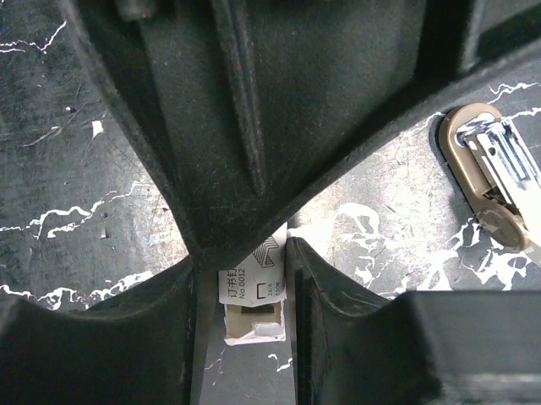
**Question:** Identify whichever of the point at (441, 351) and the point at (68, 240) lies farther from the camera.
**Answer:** point at (68, 240)

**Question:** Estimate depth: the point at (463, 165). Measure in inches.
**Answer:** 5.8

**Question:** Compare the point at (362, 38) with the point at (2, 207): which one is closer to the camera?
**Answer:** point at (362, 38)

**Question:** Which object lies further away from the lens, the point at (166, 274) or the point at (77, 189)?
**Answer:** point at (77, 189)

